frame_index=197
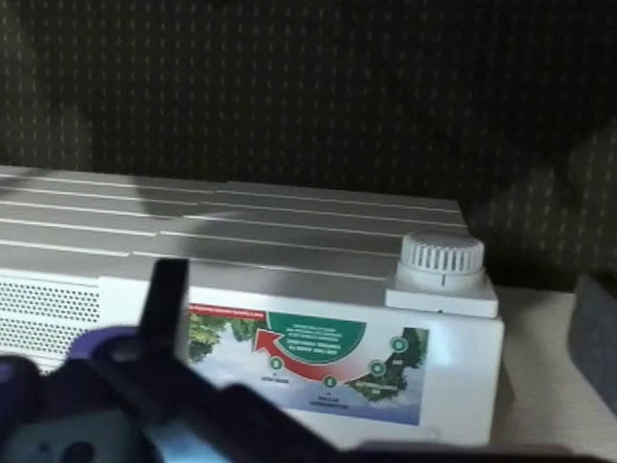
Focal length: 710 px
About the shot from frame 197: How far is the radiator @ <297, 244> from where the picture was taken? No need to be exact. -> 695 millimeters
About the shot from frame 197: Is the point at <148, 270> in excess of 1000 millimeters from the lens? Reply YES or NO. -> NO
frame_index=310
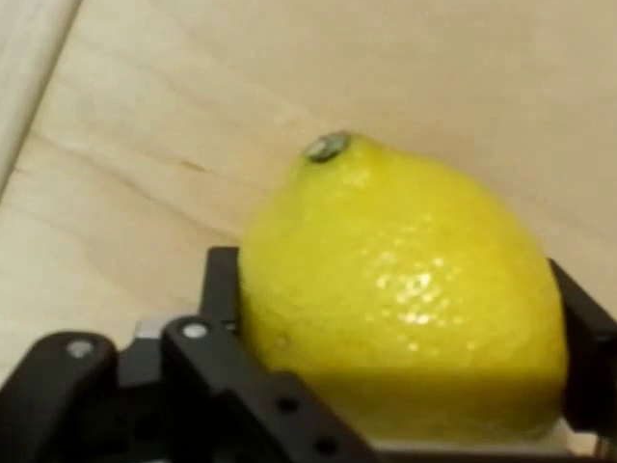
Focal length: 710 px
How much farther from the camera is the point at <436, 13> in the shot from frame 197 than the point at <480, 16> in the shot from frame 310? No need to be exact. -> 933 millimeters
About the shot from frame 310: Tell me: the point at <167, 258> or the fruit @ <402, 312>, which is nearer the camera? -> the fruit @ <402, 312>
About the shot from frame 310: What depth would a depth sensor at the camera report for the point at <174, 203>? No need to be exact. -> 175 millimeters
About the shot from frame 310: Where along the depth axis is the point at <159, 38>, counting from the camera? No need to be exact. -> 159 millimeters
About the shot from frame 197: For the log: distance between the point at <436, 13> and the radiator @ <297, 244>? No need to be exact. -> 576 millimeters
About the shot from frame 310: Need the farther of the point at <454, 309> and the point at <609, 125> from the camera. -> the point at <609, 125>
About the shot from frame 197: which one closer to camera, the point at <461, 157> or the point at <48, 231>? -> the point at <48, 231>
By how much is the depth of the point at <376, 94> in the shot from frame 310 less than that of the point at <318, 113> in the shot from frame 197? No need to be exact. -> 984 millimeters
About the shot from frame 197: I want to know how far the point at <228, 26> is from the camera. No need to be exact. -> 1138 millimeters
